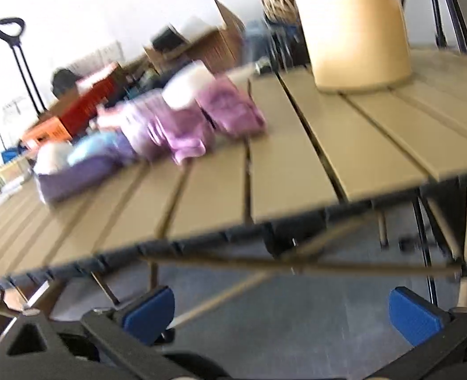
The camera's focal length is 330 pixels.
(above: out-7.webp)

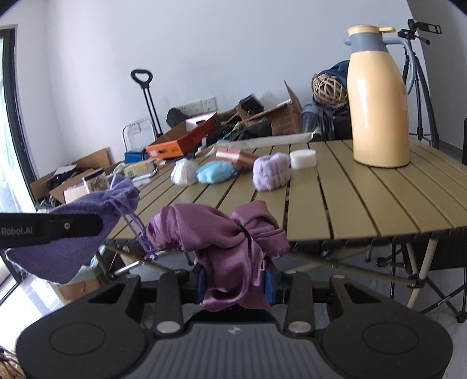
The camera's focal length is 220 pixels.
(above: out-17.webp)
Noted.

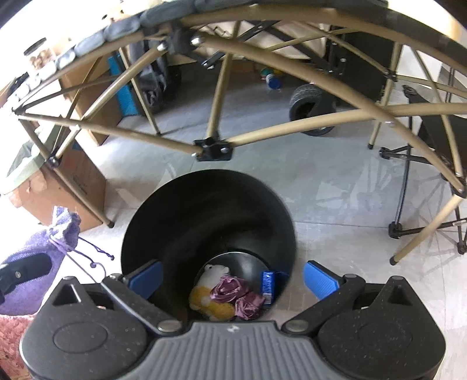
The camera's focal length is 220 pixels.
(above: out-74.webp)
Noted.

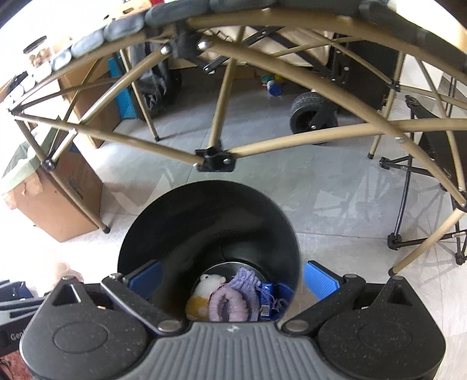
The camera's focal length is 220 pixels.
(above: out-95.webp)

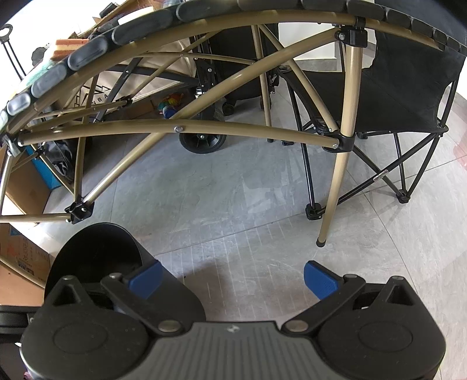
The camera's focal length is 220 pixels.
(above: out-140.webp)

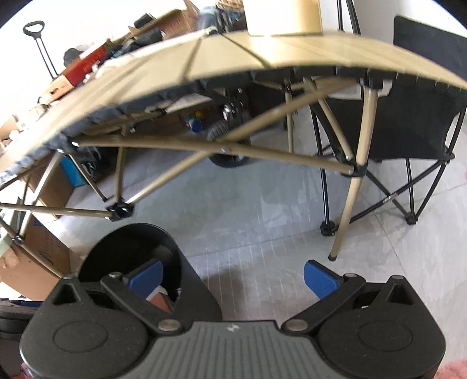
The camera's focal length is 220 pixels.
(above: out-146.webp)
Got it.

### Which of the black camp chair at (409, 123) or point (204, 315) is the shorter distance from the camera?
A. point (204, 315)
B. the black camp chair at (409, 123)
A

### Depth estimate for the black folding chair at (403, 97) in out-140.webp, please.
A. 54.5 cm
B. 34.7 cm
B

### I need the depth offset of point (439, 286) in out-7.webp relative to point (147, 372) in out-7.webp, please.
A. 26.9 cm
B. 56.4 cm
B

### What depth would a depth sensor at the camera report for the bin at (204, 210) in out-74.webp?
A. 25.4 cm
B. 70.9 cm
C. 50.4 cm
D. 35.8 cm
D

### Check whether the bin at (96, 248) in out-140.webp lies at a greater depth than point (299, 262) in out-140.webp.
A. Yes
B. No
B

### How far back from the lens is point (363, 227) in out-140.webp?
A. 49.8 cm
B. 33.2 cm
A

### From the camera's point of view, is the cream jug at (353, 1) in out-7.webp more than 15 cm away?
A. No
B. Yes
B

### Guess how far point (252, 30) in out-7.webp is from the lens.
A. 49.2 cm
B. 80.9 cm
B

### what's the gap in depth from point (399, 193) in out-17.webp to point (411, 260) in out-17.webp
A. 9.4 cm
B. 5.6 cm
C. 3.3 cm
B

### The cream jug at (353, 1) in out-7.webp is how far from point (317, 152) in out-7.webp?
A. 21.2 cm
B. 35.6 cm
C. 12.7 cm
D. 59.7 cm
A

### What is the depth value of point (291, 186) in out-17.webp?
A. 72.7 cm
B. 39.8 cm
B

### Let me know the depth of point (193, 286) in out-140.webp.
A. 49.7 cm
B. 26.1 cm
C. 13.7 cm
A

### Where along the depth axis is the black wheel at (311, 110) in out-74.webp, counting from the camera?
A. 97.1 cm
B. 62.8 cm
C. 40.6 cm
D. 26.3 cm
B

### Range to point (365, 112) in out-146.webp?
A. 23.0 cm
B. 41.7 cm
A

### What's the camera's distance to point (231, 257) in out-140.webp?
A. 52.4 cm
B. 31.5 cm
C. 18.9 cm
A

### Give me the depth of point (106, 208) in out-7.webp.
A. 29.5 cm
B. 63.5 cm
A

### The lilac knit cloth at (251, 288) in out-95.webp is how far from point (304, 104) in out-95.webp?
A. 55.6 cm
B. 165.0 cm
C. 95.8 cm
A

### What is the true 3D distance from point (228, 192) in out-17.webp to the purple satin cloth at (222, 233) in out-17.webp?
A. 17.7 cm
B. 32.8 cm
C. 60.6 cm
B

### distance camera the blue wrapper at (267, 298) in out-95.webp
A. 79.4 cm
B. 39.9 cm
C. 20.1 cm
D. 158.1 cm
B

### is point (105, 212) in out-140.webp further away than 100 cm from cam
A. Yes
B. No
B

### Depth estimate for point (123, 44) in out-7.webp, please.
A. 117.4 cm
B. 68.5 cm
A

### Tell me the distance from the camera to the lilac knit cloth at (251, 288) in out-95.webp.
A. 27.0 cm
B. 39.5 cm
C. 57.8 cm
B

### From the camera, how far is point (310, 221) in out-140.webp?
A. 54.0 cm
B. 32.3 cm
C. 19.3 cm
A

